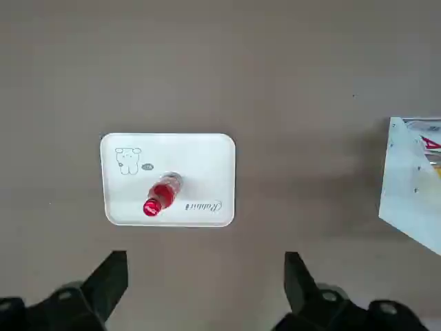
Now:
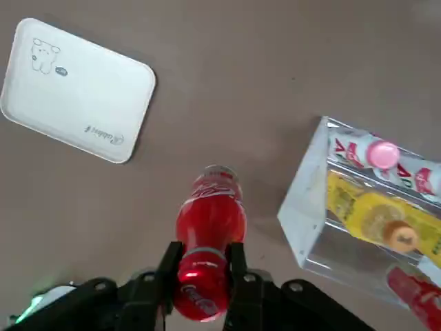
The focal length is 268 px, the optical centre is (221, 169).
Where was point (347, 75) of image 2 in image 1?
[400, 73]
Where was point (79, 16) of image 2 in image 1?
[148, 115]
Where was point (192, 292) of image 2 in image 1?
moved
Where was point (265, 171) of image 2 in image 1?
[355, 182]
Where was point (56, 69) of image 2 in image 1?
[143, 166]
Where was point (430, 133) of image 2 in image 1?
out of view
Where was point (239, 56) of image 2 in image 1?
[299, 95]
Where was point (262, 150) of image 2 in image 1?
[346, 166]
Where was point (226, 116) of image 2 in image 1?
[305, 149]
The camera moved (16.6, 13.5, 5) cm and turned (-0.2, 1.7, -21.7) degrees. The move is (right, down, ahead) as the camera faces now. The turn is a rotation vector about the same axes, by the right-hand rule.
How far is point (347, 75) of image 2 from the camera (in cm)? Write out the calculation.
In image 1: (400, 73)
Lens distortion: small
Corrected for the turn = (400, 73) rotated by (0.2, -1.7, 21.7) degrees = (411, 144)
Disparity in y = 144 − 75 = 69 px
Pixels from centre = 144 − 169 = -25 px
Depth = (focal length × move down − pixels from centre × move ahead) / disparity = (268 × 13.5 − (-25) × 5) / 69 = (3618 − (-125)) / 69 = 3743 / 69 = 54.2 cm
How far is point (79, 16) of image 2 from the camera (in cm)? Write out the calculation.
In image 1: (148, 115)
Lens distortion: small
Corrected for the turn = (148, 115) rotated by (0.2, -1.7, 21.7) degrees = (165, 89)
Disparity in x = 165 − 79 = 86 px
Pixels from centre = 165 − 221 = -56 px
Depth = (focal length × move right − pixels from centre × move ahead) / disparity = (268 × 16.6 − (-56) × 5) / 86 = (4448.8 − (-280)) / 86 = 4728.8 / 86 = 55.0 cm
